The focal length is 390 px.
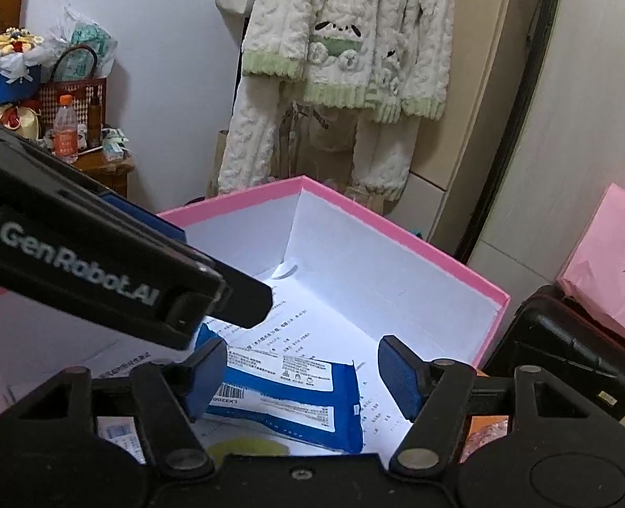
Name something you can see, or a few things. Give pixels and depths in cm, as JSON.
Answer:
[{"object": "side table", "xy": [97, 156], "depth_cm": 87.4}, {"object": "pink box", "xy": [386, 228], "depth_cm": 30.3}]

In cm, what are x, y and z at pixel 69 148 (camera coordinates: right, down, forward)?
(-59.5, -26.2, 80.6)

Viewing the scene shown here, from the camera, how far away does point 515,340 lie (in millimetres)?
744

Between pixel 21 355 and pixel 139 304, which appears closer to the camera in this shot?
pixel 139 304

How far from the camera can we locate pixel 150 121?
4.031 feet

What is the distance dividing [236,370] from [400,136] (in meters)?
0.973

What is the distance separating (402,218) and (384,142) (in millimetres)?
272

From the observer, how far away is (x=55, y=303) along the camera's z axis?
0.072 meters

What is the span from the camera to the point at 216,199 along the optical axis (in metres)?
0.272

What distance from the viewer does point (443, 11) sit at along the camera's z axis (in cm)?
80.6

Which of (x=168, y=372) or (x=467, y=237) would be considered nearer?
(x=168, y=372)

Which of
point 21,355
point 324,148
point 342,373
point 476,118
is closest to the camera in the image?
point 21,355

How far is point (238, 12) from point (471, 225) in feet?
3.167

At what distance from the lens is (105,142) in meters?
0.909

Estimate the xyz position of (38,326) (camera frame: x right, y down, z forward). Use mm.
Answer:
(-165, 43, 192)

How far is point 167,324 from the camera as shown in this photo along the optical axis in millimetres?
97

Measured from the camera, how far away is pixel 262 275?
371mm

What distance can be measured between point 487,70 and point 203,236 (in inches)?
37.90
